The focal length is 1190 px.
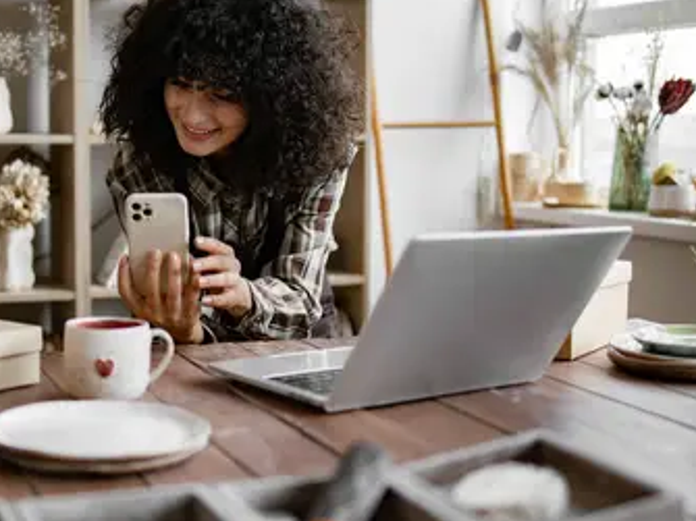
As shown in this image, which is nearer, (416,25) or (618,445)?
(618,445)

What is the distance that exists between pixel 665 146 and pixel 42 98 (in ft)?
6.11

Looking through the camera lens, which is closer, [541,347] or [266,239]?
[541,347]

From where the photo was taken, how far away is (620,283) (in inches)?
69.1

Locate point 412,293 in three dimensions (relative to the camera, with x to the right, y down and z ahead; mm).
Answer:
(65, 34, 1228)

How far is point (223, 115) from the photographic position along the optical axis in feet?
7.27

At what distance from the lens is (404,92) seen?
384cm

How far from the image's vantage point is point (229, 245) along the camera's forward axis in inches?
87.3

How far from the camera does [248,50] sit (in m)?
2.22

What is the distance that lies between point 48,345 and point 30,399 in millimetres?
1814

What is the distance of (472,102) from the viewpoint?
13.0ft

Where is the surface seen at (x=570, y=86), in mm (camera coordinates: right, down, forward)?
(723, -571, 3939)

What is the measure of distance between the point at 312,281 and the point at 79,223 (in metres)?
1.13

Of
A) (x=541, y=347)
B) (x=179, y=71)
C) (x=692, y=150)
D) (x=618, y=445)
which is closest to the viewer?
(x=618, y=445)

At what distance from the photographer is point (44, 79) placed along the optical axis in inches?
136

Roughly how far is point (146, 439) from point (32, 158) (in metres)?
2.32

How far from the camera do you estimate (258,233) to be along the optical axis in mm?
2349

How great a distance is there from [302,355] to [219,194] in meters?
0.80

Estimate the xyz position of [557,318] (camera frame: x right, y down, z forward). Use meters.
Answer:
(0.25, 0.07, 1.46)

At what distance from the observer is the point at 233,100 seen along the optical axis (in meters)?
2.21

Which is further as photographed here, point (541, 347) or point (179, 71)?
point (179, 71)

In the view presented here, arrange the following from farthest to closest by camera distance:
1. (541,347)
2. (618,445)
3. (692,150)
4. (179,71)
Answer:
1. (692,150)
2. (179,71)
3. (541,347)
4. (618,445)

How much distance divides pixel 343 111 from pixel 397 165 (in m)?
1.48
